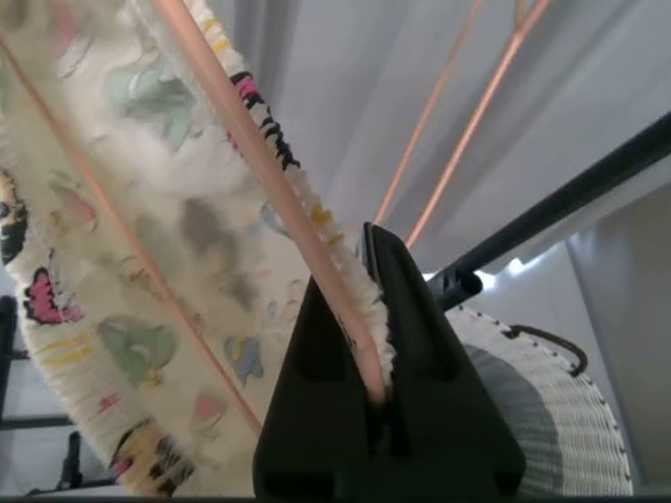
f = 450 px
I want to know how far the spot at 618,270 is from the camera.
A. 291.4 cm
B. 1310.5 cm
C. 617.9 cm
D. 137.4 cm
D.
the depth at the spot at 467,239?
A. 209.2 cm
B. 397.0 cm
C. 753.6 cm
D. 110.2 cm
D.
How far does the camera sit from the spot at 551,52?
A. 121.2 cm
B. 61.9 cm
B.
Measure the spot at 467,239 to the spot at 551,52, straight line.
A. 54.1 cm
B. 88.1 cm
A.
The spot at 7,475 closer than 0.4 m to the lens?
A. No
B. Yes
A.
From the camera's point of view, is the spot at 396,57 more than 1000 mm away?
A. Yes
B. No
B.
